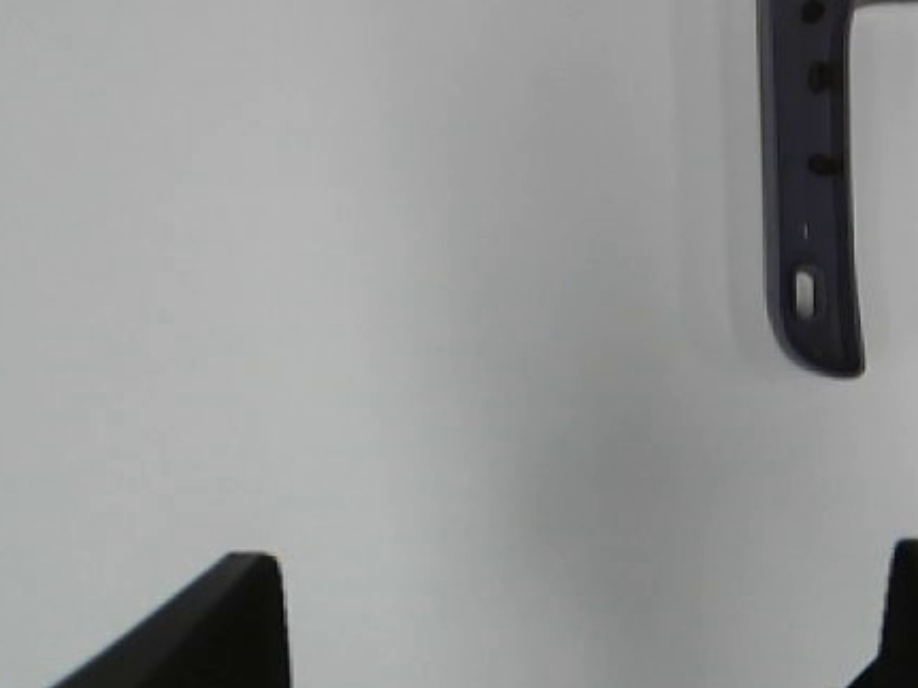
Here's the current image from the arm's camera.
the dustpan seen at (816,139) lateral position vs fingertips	Right: 9 cm.
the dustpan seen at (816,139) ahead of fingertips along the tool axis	28 cm.
